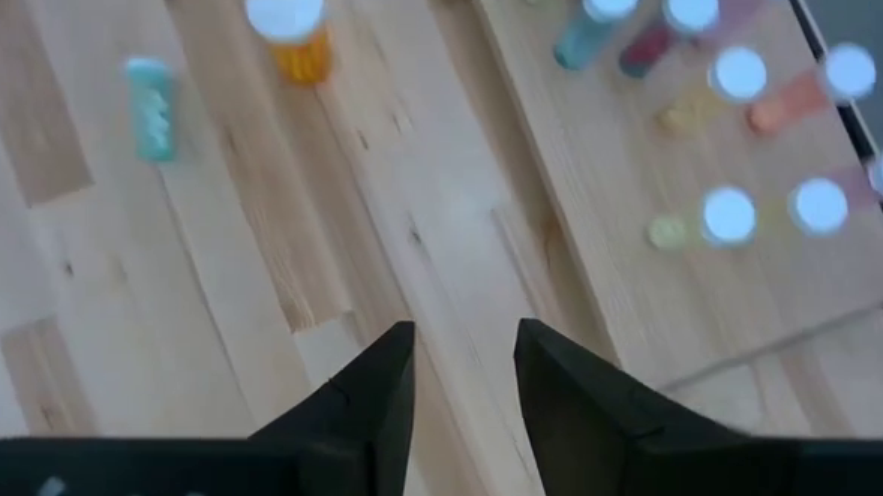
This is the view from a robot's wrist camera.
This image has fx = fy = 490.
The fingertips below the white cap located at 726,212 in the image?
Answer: yes
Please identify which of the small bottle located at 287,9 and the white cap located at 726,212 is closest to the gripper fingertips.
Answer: white cap
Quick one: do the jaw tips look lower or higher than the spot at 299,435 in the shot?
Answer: higher
